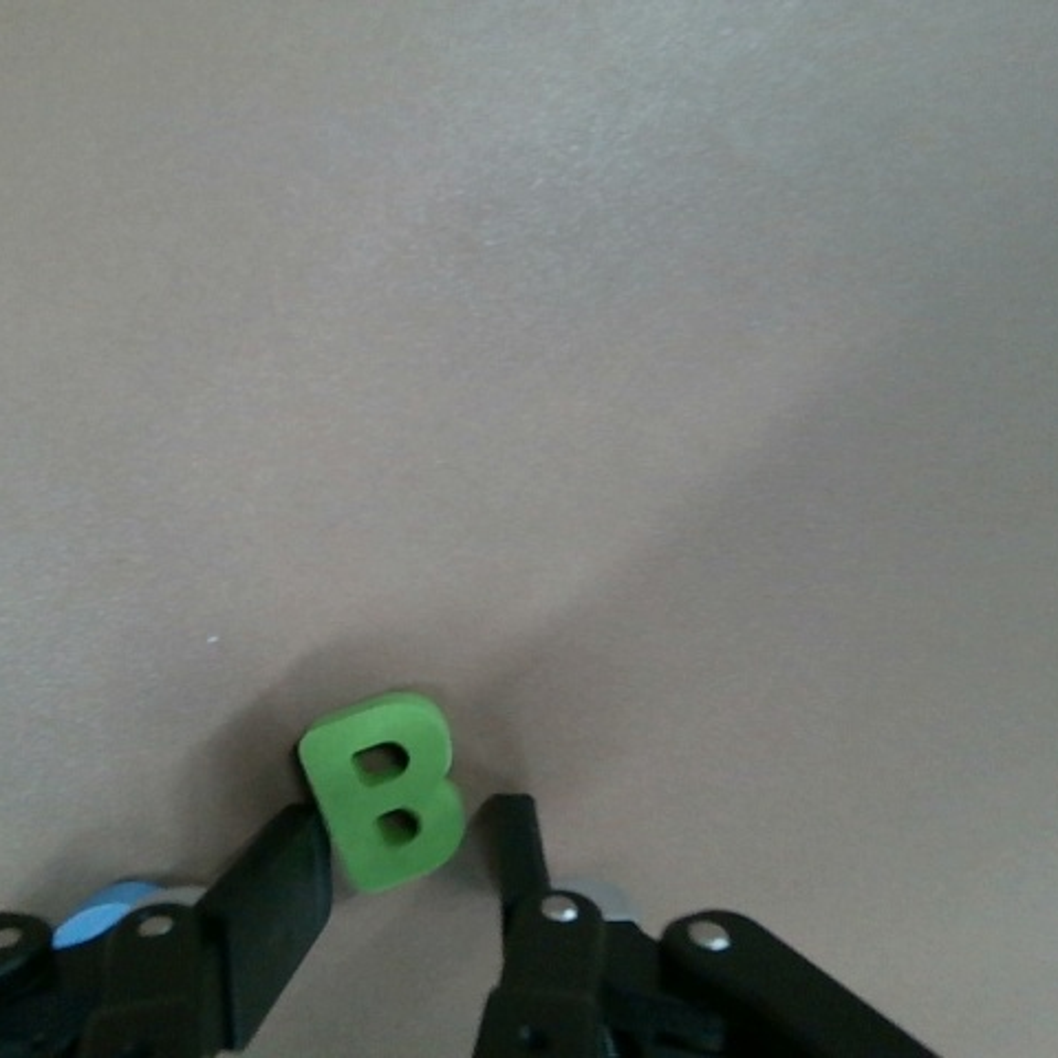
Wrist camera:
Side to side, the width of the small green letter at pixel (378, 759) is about 2.3cm.
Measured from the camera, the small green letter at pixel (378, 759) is 15.0cm away.
